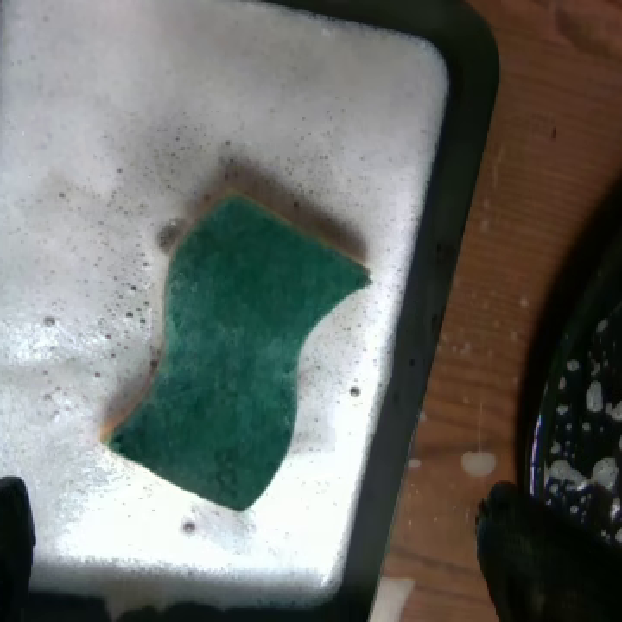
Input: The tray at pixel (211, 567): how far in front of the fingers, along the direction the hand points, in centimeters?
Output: 10.7cm
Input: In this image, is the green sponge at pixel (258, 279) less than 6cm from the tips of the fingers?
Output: no
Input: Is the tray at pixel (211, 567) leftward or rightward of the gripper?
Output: left
